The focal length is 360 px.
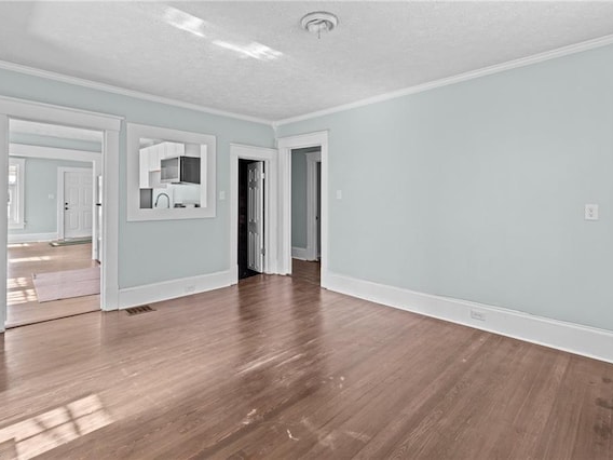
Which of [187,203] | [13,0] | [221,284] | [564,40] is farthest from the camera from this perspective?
[187,203]

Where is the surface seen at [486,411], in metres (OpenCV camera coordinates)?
(1.13, 1.14, 2.29)

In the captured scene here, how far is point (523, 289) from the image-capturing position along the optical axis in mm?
3511

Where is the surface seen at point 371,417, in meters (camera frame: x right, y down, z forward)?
(0.40, 1.14, 2.20)

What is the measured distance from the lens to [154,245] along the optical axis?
4.64 m

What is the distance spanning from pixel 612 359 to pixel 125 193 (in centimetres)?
511

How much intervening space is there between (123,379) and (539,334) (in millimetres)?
3592

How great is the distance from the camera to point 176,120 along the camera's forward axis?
479 cm

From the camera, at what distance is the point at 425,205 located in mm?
4250

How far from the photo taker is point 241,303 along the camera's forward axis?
15.0 feet

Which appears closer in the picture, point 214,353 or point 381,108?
point 214,353

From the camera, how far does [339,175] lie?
17.0 ft

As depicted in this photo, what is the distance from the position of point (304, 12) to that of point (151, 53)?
1526mm

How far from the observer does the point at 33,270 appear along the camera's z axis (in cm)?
637

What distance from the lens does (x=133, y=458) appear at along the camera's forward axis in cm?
180

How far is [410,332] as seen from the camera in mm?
3664

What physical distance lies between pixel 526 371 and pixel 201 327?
293 centimetres

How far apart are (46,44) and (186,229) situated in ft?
8.42

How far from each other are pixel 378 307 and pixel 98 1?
3.99 meters

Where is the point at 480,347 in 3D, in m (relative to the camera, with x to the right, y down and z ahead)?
(1.58, 1.06, 3.30)

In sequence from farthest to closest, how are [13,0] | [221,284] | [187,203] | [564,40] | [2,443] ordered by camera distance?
1. [187,203]
2. [221,284]
3. [564,40]
4. [13,0]
5. [2,443]

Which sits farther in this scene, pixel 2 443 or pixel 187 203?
pixel 187 203

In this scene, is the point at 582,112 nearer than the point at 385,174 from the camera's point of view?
Yes
